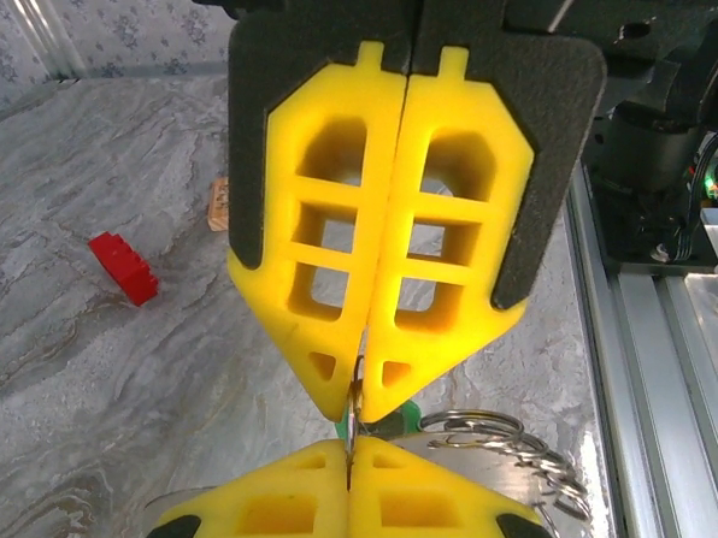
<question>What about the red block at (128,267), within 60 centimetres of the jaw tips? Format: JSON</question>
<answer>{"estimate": true}</answer>
